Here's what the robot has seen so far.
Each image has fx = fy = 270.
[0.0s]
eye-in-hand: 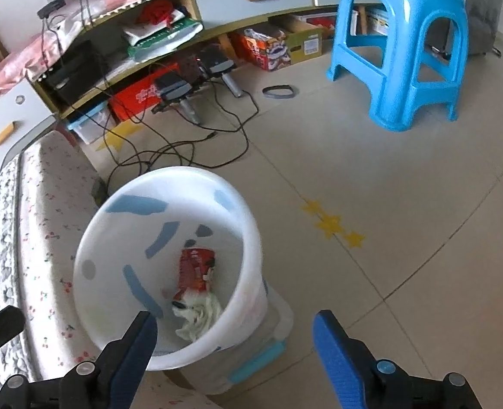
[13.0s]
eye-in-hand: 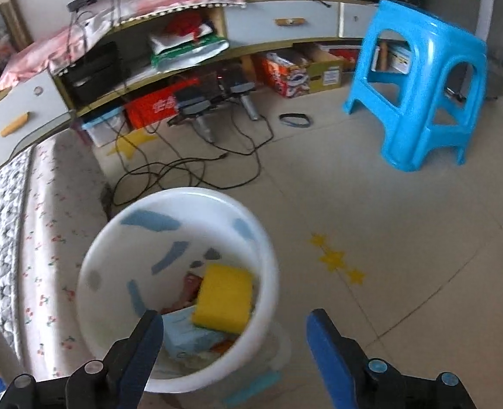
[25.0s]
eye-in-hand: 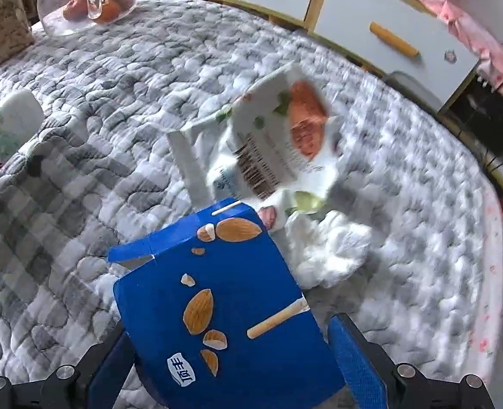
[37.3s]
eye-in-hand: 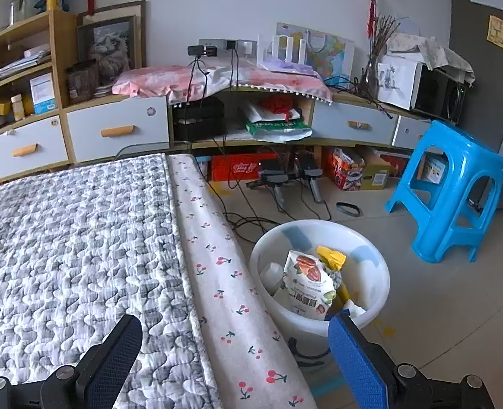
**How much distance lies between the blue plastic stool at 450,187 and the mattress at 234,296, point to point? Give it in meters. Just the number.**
0.836

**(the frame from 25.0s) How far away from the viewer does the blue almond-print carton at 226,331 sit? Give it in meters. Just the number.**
0.089

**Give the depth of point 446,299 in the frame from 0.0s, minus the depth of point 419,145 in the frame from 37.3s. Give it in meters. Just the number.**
-0.467

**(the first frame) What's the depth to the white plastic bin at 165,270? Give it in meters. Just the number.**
0.353

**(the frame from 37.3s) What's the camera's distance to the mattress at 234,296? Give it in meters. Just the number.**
0.262

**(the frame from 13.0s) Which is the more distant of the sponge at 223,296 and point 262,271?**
sponge at 223,296

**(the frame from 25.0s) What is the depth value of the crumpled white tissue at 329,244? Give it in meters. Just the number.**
0.122

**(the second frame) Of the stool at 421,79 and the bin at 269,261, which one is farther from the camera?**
stool

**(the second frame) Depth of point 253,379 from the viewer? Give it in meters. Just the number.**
0.289

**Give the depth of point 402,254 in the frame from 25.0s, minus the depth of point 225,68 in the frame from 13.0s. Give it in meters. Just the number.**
-0.736

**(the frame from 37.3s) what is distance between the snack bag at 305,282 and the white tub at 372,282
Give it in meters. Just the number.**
0.103

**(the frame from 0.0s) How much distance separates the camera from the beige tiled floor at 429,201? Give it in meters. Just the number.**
0.542

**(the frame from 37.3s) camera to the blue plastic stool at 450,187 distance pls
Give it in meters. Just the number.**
0.712

